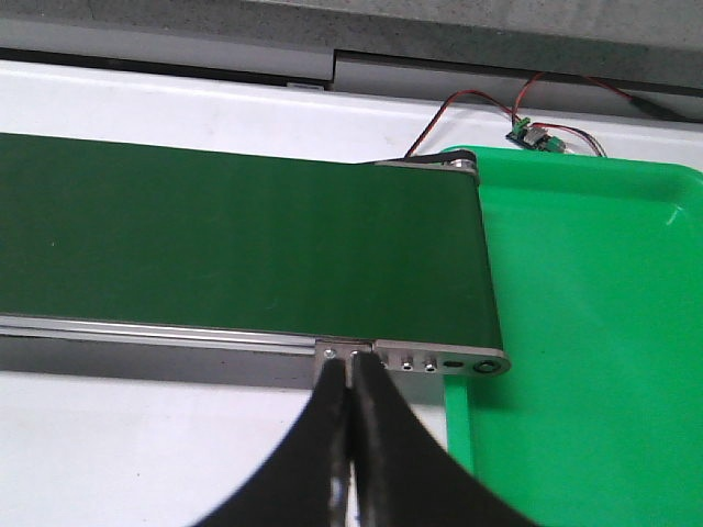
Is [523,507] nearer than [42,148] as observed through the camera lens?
Yes

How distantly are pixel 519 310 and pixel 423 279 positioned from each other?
0.11 m

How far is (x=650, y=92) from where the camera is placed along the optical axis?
1.826 ft

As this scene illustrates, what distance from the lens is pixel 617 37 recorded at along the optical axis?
496 mm

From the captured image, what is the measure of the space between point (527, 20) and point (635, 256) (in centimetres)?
23.4

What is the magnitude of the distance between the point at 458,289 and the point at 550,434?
112 millimetres

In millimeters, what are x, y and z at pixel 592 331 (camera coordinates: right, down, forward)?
(179, 59, 400)

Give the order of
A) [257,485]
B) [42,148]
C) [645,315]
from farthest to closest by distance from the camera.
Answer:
1. [645,315]
2. [42,148]
3. [257,485]

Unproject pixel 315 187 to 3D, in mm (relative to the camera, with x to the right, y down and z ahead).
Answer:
(-23, -45, 383)

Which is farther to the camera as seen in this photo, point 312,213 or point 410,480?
point 312,213

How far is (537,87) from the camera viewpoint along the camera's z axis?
55.4cm

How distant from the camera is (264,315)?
0.31 meters

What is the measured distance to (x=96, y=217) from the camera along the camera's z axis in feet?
1.14

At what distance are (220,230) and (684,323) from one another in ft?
1.14

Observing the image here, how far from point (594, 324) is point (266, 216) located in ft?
0.83

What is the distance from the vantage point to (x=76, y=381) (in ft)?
1.15

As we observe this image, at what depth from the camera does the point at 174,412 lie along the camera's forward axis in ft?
1.12

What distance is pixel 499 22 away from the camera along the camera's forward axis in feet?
1.62

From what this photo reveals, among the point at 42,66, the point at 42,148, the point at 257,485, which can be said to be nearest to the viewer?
the point at 257,485

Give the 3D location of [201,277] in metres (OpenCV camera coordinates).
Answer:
(-0.088, 0.016, 0.327)

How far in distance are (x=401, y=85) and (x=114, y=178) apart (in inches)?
12.28

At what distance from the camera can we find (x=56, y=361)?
0.35m
